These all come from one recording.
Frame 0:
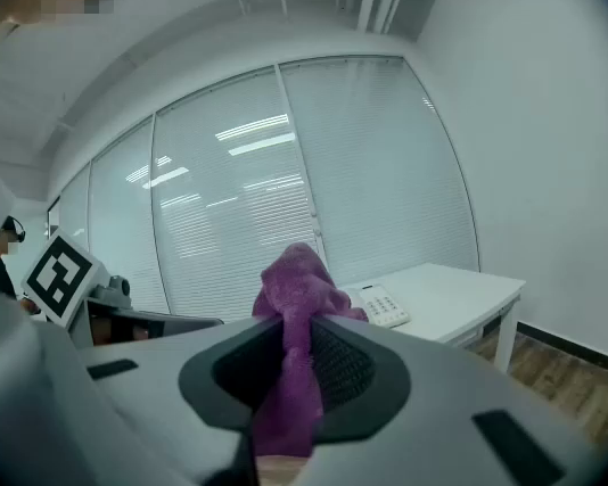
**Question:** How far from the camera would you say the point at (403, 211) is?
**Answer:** The distance between the lens and the point at (403, 211) is 0.914 m.

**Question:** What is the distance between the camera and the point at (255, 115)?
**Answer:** Relative to the camera, the point at (255, 115) sits at a depth of 0.907 m.

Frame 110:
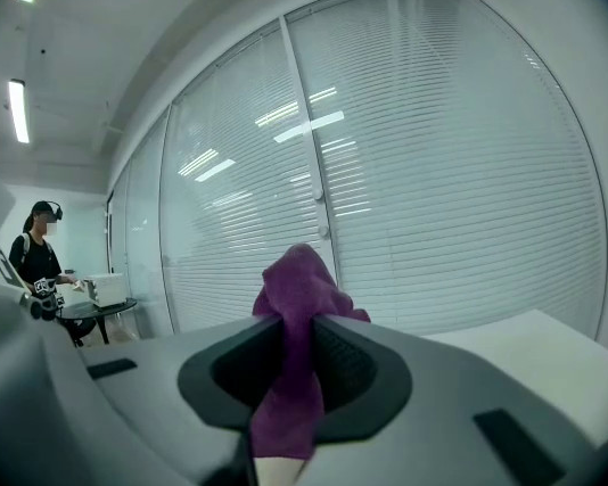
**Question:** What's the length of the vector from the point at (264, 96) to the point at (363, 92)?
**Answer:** From the point at (264, 96) to the point at (363, 92) it is 0.423 m.

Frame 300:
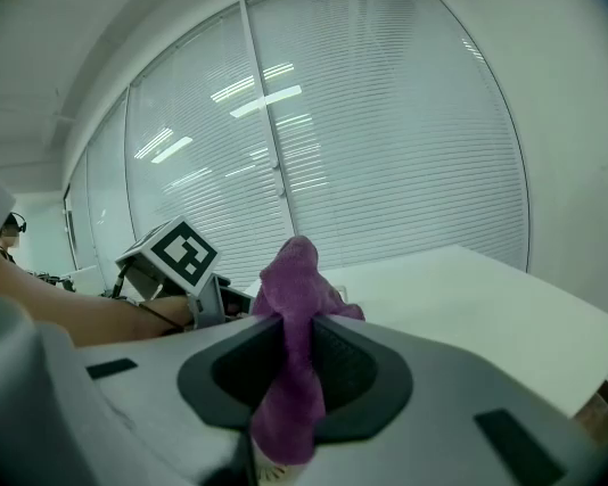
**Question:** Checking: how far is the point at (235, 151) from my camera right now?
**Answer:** In this image, the depth of the point at (235, 151) is roughly 0.628 m.

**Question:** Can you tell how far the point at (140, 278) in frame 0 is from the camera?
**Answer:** Seen from the camera, the point at (140, 278) in frame 0 lies at a depth of 0.953 m.

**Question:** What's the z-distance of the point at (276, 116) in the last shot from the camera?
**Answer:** The point at (276, 116) in the last shot lies at roughly 0.566 m from the camera.

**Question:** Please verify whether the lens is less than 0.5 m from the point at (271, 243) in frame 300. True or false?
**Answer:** false

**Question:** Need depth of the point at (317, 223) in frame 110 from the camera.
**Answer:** The picture puts the point at (317, 223) in frame 110 at a depth of 0.525 m.

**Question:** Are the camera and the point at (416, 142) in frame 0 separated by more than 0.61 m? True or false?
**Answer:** true

